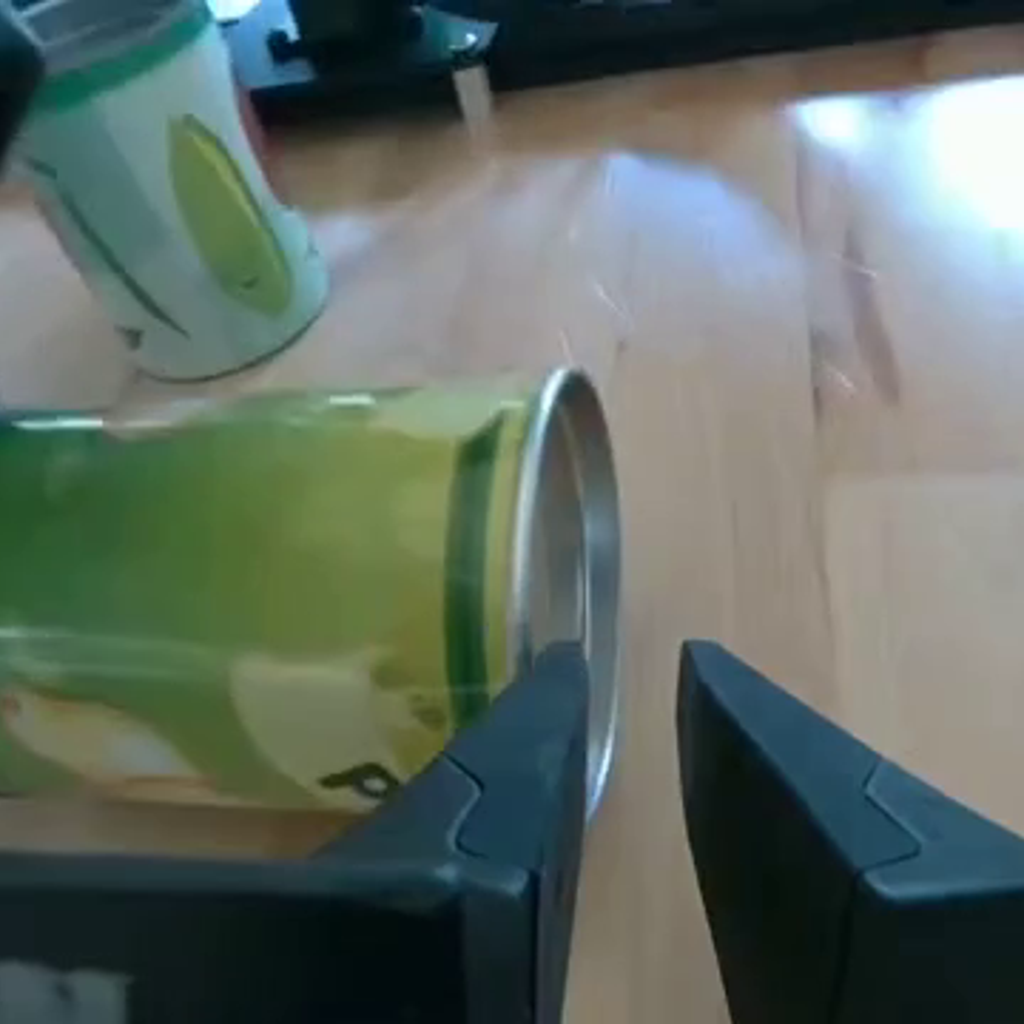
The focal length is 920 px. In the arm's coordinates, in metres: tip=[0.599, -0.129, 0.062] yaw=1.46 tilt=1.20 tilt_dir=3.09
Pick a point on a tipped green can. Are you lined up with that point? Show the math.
Tipped green can: at (237, 601)
Going straight down, the gripper lands at: (661, 887)
Error right in the picture ≈ -0.047 m
Error up in the picture ≈ 0.010 m
Picture right, in the arm's axes = (cos(yaw), sin(yaw)) = (cos(1.46), sin(1.46)) = (0.111, 0.994)
Picture up, in the arm's axes = (-sin(yaw), cos(yaw)) = (-0.994, 0.111)
Move = error right * picture right + error up * picture up = -0.047 * (0.111, 0.994) + 0.010 * (-0.994, 0.111) = (-0.015, -0.046) m
New position = tip + move = (0.599, -0.129) + (-0.015, -0.046) = (0.584, -0.175) m
Length of the move = sqrt((-0.015)^2 + (-0.046)^2) = 0.048 m
Lined up (within 0.02 m)? 0.048 >= 0.02, so no
